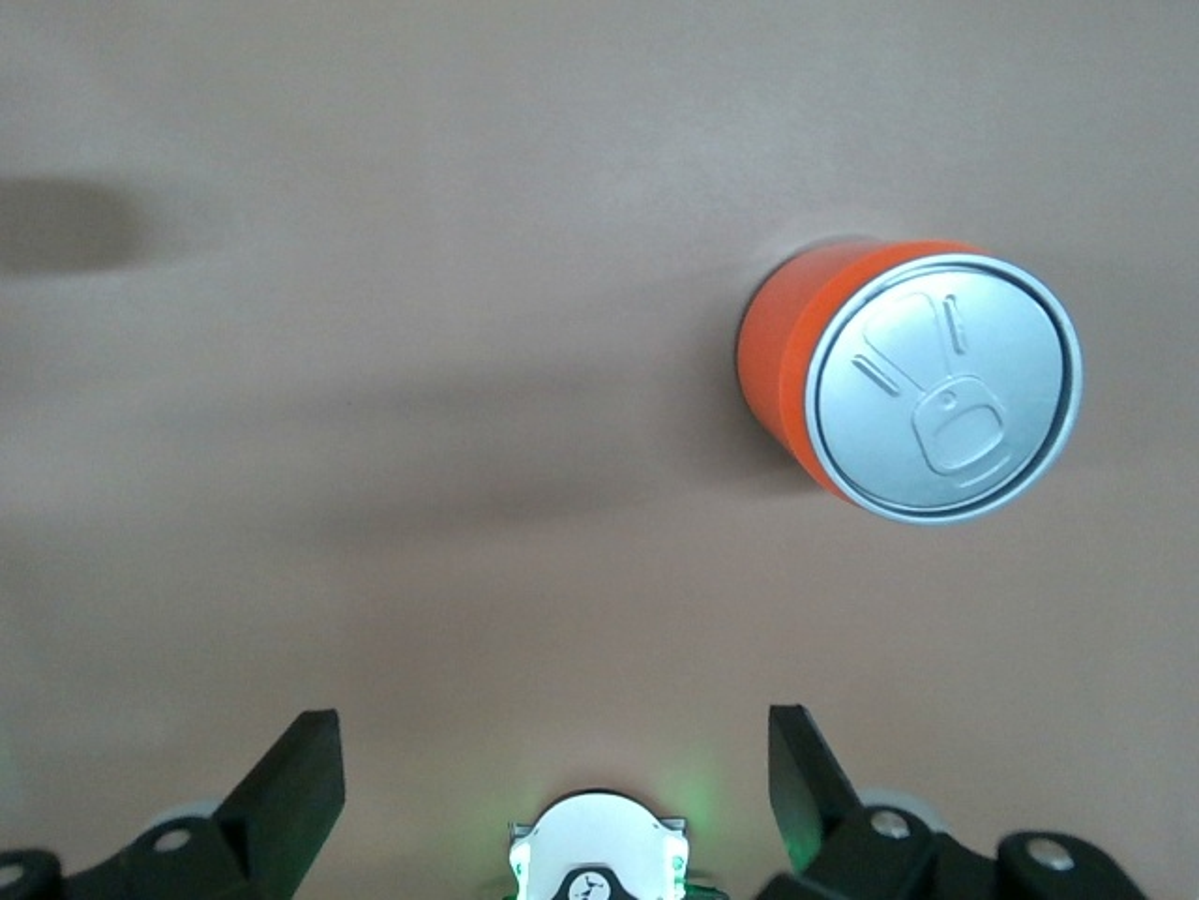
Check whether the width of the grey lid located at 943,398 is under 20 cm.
Yes.

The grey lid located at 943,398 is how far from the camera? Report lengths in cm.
42.8

